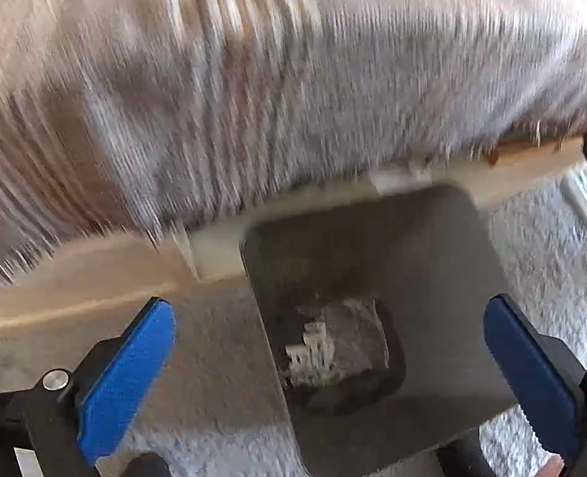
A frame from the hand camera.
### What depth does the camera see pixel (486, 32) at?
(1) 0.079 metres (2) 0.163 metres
2

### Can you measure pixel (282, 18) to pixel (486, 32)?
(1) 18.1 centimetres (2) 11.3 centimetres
2

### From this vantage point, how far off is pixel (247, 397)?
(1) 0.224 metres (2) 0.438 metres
2

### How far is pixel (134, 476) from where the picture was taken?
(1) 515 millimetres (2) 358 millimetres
2

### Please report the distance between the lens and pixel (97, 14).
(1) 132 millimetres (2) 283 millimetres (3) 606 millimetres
1

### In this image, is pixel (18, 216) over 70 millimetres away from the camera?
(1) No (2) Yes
2

